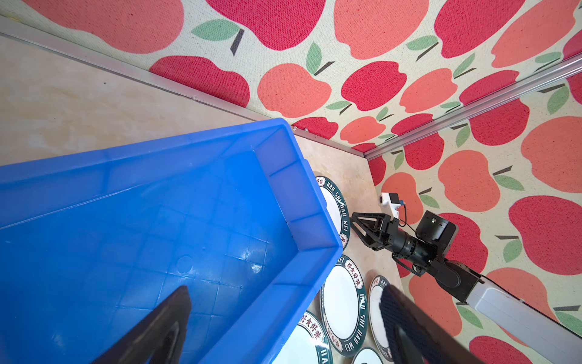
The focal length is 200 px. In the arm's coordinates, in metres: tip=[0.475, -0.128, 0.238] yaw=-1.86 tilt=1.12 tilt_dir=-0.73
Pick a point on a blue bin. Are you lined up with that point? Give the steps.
Blue bin: pixel (201, 211)
Spot straight below the gripper: (162, 296)
Error right in the picture ≈ 0.025 m
Error up in the picture ≈ 0.101 m
Picture right, in the arm's axes = (cos(yaw), sin(yaw)) = (cos(-1.86), sin(-1.86)) = (-0.285, -0.958)
Picture up, in the arm's axes = (-sin(yaw), cos(yaw)) = (0.958, -0.285)
Move = error right × picture right + error up × picture up = 0.025 × (-0.285, -0.958) + 0.101 × (0.958, -0.285) = (0.090, -0.053) m
Target = tip + move = (0.475, -0.128) + (0.090, -0.053) = (0.565, -0.181) m
Length of the move = √(0.090² + (-0.053)²) = 0.104 m
Lined up (within 0.02 m)? 0.104 ≥ 0.02, so no
